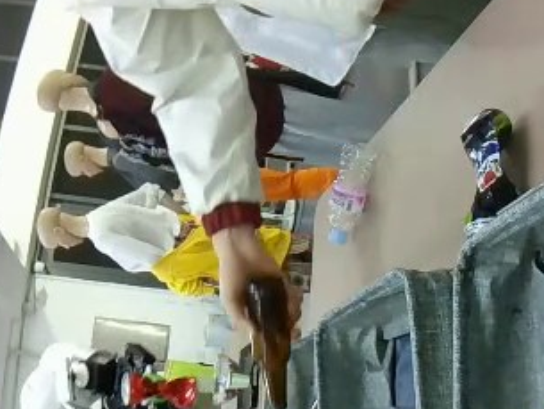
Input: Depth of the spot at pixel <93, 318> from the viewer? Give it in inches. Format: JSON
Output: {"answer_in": 215.9}
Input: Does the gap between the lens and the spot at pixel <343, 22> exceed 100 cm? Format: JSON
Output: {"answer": false}
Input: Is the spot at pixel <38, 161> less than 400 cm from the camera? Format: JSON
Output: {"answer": false}
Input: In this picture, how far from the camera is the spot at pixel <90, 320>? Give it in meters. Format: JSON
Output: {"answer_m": 5.479}
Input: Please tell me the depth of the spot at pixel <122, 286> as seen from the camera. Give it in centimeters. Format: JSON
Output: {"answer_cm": 562.9}
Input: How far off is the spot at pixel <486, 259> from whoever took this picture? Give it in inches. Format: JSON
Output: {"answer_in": 19.6}
